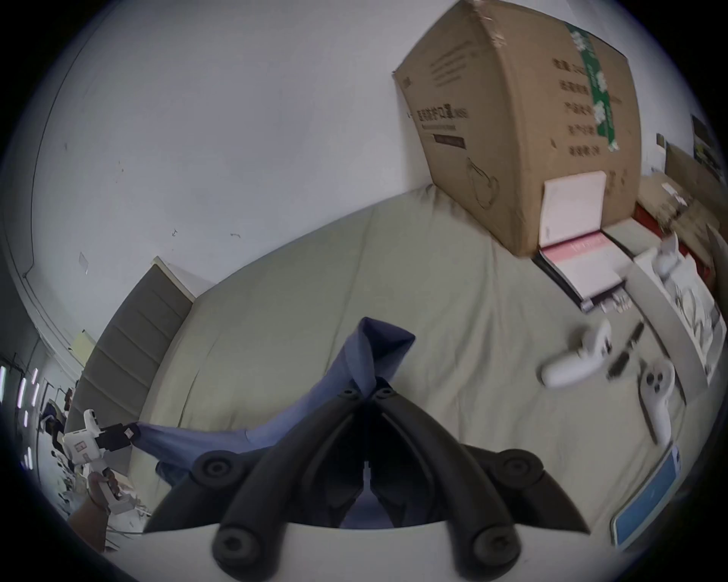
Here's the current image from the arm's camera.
Operator: depth check: the point at (283, 290) vs the point at (203, 229), which is farther
A) the point at (283, 290)
B) the point at (203, 229)
Robot: B
Operator: How far away does the point at (435, 164) sit from the point where this was shot?
A) 34.0 centimeters
B) 65.7 centimeters
Robot: B
Operator: Depth of the point at (498, 359) from the viewer?
A) 26.0 centimeters
B) 8.6 centimeters
C) 14.9 centimeters
D) 45.1 centimeters
Robot: A
Operator: The point at (530, 304) — depth?
A) 29.2 centimeters
B) 136.1 centimeters
C) 63.1 centimeters
Robot: A
